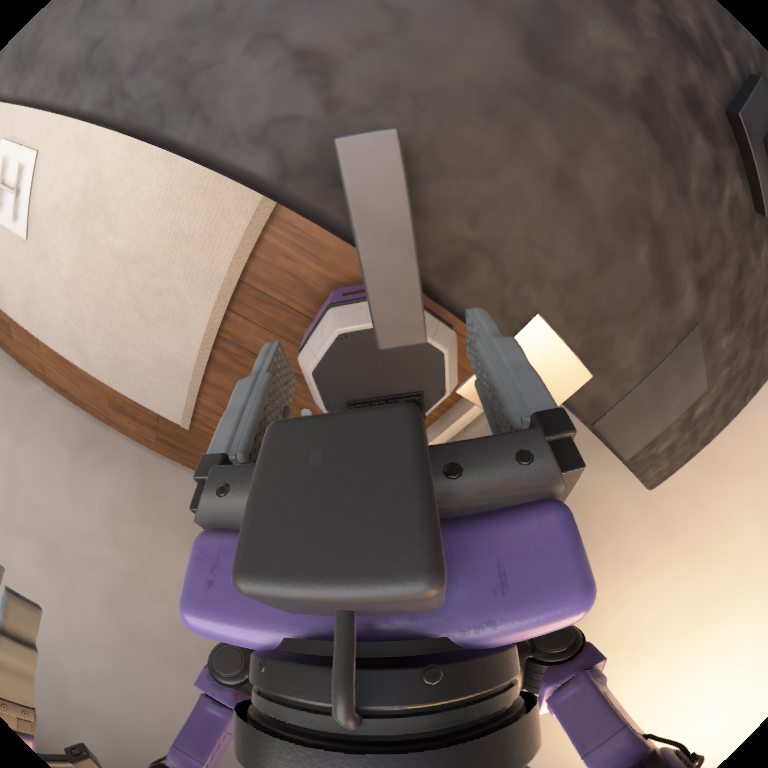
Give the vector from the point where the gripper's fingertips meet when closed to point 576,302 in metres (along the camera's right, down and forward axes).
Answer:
(0.146, -0.040, 0.032)

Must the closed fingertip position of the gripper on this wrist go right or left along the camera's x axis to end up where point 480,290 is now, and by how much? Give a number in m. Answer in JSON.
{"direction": "right", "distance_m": 0.067}

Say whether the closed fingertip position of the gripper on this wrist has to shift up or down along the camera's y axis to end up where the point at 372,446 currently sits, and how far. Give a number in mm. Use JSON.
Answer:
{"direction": "down", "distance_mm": 30}

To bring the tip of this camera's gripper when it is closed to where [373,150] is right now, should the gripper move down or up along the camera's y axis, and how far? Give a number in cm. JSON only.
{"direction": "up", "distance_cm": 8.4}

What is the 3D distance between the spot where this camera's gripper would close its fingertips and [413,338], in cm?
2.9

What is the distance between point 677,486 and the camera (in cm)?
48.0

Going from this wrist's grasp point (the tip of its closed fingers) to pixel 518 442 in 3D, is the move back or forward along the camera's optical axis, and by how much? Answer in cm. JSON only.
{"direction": "back", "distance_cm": 8.7}

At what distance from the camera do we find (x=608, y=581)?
1.705 feet

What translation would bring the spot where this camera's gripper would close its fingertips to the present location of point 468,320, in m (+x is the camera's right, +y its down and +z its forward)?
(0.045, -0.010, -0.018)

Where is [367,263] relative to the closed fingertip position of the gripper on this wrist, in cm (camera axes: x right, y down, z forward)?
(-0.4, -4.1, -1.2)

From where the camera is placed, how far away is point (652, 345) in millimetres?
213

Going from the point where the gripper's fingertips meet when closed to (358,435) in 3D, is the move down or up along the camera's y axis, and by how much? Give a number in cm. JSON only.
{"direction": "down", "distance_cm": 2.9}

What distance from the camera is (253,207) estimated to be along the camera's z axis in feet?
2.51

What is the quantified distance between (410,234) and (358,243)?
2.6cm

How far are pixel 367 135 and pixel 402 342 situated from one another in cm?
11.4

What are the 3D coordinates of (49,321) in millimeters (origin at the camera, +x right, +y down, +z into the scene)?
(-1753, -327, 882)

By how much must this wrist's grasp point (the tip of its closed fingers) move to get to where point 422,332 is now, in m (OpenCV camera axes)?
(0.027, -0.010, 0.016)

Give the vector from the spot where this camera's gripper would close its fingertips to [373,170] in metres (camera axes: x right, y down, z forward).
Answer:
(0.000, -0.077, -0.042)

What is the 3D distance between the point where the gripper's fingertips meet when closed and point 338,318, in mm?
685

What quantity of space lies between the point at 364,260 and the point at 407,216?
0.03 meters
